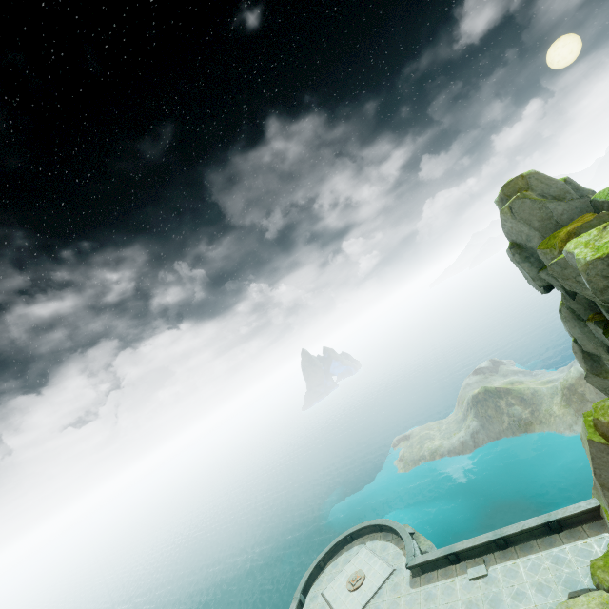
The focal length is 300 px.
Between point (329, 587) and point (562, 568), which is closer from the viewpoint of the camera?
point (562, 568)

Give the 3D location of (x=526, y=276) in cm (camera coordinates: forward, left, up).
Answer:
(1783, -1301, 164)

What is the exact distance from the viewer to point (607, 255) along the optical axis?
30.0ft

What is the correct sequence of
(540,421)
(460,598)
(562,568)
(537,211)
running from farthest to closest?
1. (540,421)
2. (460,598)
3. (562,568)
4. (537,211)

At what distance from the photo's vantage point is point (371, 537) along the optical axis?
31.2 metres

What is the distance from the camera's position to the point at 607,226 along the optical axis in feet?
33.0

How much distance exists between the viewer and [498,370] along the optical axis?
68.9 m

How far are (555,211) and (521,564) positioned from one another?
22.2 meters

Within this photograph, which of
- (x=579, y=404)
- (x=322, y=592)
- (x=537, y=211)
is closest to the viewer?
(x=537, y=211)

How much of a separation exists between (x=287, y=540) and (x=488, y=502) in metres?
50.9

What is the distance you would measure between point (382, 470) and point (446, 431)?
53.7 feet

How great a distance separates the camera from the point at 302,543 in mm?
68125

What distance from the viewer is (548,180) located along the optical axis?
15.9 m

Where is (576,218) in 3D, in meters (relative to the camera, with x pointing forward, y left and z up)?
(14.55, -12.98, 4.11)

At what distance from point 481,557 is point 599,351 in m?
17.2

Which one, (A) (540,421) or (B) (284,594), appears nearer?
(A) (540,421)

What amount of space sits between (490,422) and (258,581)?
210 ft

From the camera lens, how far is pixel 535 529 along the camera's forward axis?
2083 centimetres

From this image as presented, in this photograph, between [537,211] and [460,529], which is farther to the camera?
[460,529]

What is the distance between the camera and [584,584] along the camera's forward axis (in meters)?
16.9

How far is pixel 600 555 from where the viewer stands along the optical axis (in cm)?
1773

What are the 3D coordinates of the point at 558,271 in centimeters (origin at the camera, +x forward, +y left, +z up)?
(1241, -1033, 134)

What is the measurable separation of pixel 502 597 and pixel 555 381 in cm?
4776
